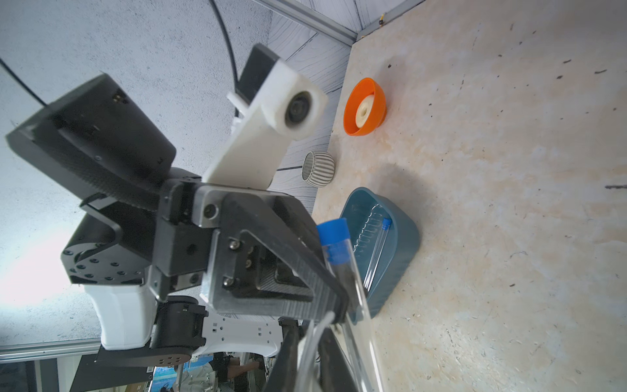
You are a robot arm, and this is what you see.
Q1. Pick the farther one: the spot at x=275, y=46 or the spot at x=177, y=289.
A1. The spot at x=275, y=46

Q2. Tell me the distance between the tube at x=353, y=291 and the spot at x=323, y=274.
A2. 16 millimetres

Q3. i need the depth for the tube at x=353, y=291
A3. 102 millimetres

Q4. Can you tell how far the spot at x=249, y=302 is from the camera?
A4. 115 millimetres

